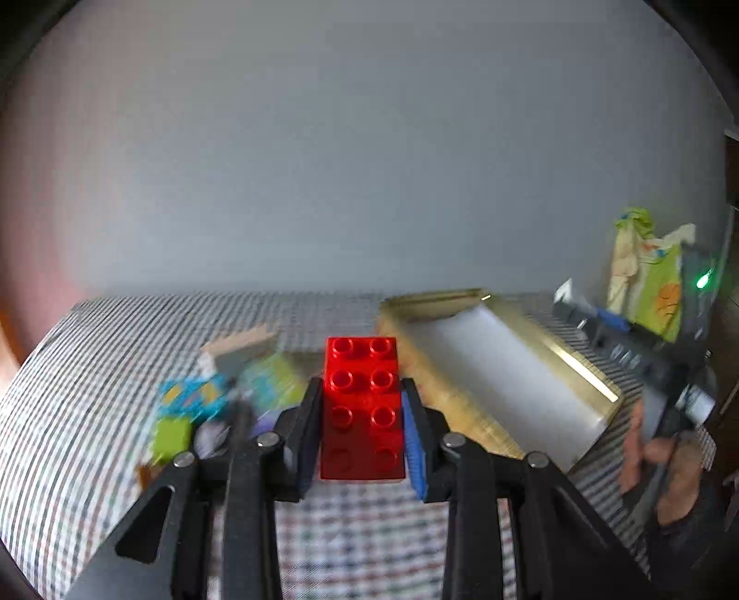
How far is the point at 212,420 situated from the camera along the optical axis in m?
0.205

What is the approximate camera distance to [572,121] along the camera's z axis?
35.7 cm

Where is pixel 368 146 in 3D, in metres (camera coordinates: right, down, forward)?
(0.007, -0.262, 0.395)

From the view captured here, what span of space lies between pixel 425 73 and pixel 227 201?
0.387m

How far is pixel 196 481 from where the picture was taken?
0.190ft

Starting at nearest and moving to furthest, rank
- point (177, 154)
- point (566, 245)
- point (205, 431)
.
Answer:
point (205, 431)
point (177, 154)
point (566, 245)

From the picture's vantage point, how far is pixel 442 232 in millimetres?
483

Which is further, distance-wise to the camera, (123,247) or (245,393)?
(123,247)

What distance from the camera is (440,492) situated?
0.213 feet

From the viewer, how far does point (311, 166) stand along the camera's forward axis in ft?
1.318

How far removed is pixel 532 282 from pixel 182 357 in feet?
2.202

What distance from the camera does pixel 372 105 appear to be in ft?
1.176

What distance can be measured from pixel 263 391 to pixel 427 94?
0.478 meters

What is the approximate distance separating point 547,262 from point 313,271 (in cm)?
50.1

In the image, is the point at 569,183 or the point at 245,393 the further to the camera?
the point at 569,183

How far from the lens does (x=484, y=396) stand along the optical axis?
0.300 meters

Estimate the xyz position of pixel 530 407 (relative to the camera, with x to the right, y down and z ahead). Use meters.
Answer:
(0.198, 0.114, 0.282)
